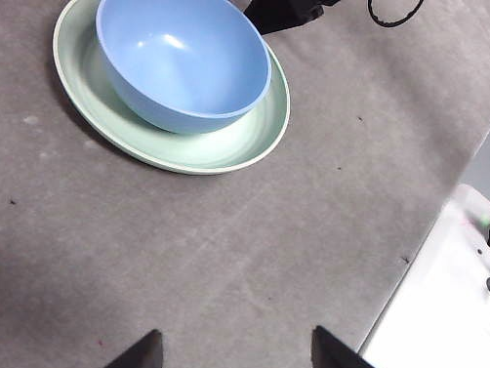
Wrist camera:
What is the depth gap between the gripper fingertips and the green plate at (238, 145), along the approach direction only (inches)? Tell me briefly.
About 11.2 inches along the axis.
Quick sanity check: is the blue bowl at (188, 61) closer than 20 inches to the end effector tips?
yes
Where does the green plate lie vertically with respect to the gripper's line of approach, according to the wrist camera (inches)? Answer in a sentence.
It's 0.3 inches up.
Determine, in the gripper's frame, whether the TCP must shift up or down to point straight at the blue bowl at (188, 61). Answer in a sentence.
Move the gripper up.
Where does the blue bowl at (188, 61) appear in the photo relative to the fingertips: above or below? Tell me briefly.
The blue bowl at (188, 61) appears above the fingertips in the photo.
